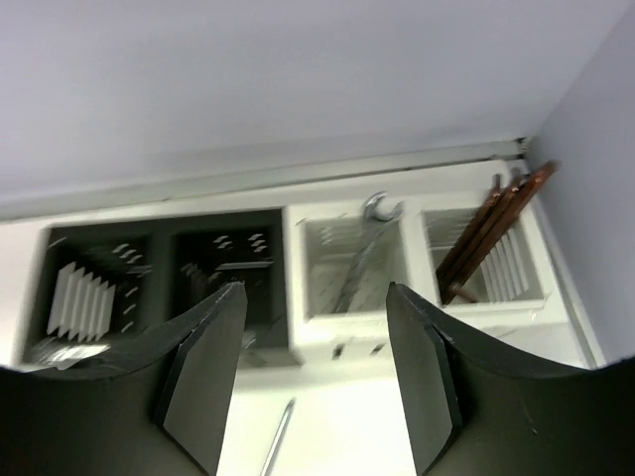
Query: Calculate the distance from the point at column 136, row 219 to the point at column 168, row 237. Give it in mm. Number only.
Result: 32
Query: Work out how far the point at column 227, row 136 is from the point at column 398, row 416. Give it in mm. Number only.
Result: 330
Query: Along the viewing direction, how far away is the point at column 398, row 416, in mm? Number only.
Result: 357
Query: Distance of the point at column 189, row 217 from the lens, in mm? Number only.
Result: 300
Query: Along the viewing direction, how far away is the point at column 168, row 237, in mm? Number only.
Result: 294
Query: What depth would a depth sensor at the camera report for the point at column 227, row 136, in mm? Number only.
Result: 424
